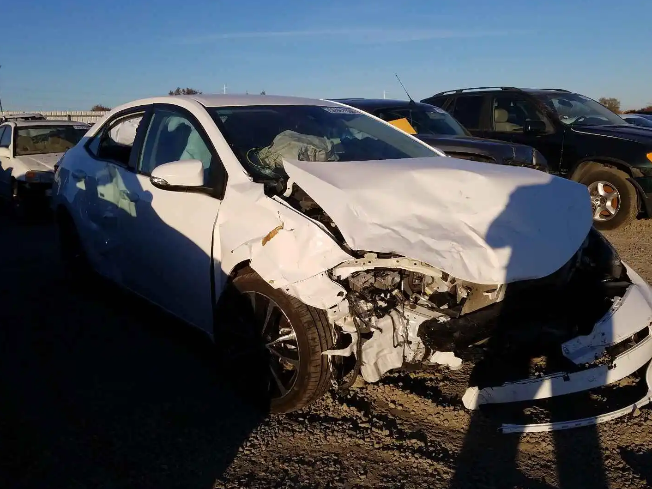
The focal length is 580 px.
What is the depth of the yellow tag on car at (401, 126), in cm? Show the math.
Endpoints: (390, 120), (416, 134)
True span ≈ 37.1 cm
Span in the image = sqrt((416 - 390)^2 + (134 - 120)^2) = 30 px
Depth = focal length * true span / span in the image = 580 * 37.1 / 30 = 717.3 cm
